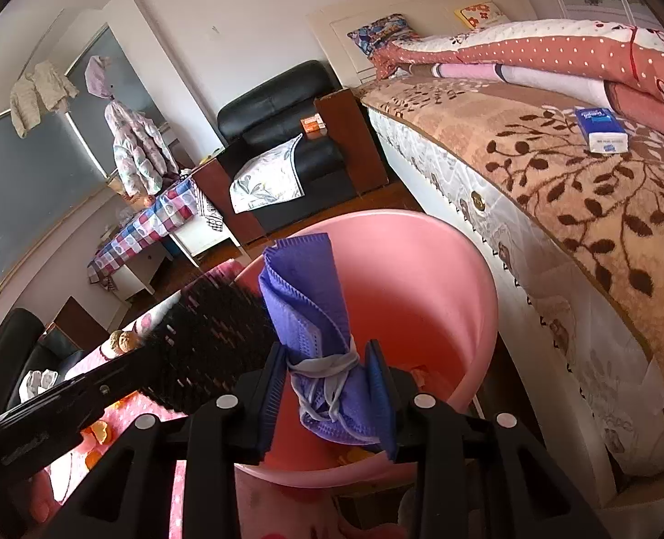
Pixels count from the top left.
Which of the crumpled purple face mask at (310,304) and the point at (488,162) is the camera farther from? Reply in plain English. Farther: the point at (488,162)
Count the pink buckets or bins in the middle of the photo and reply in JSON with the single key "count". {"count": 1}
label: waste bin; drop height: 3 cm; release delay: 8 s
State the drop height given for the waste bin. 3 cm
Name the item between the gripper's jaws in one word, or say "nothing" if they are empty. Mask
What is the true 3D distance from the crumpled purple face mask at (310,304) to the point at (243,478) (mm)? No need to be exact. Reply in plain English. Around 151 mm, point to point.
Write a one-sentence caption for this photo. A black gripper works over an open container in a bedroom with a patterned bedspread and a dark sofa.
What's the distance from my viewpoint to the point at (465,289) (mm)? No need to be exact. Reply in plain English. About 179 mm from the camera.
